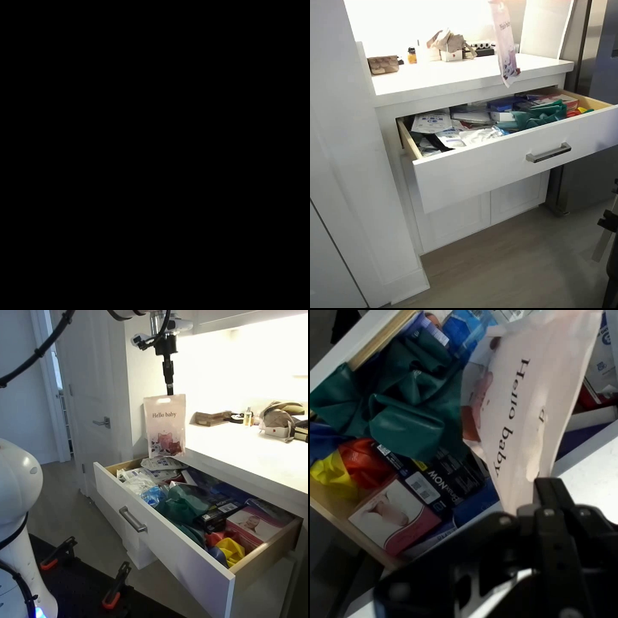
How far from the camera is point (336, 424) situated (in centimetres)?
55.7

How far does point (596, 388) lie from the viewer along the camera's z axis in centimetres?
51.6

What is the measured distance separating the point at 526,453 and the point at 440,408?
352 mm

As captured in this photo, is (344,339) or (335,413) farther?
(335,413)

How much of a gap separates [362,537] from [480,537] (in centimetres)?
59.0

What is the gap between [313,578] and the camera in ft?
1.989

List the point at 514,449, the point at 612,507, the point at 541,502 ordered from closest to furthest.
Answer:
the point at 541,502
the point at 514,449
the point at 612,507

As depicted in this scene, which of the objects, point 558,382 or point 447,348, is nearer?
point 558,382

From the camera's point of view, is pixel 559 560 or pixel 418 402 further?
pixel 418 402

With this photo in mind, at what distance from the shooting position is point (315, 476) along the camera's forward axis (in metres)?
0.651

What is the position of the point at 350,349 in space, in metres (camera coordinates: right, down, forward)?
(-0.158, -0.161, 0.457)

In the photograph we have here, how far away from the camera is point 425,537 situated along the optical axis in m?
0.637

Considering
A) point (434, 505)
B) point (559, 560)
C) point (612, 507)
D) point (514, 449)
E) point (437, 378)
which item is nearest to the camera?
point (559, 560)

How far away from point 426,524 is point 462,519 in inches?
2.90

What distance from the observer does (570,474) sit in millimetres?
415

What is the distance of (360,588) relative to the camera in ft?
2.143

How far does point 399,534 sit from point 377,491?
9.7 cm

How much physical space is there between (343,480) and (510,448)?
1.702ft

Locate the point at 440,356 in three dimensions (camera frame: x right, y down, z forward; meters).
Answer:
(-0.036, -0.170, 0.504)

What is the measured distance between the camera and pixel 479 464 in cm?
58.5

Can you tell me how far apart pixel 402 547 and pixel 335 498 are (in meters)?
0.170

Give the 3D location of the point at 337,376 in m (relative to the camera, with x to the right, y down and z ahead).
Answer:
(-0.188, -0.131, 0.488)

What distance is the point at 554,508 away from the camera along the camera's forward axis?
12.9 centimetres
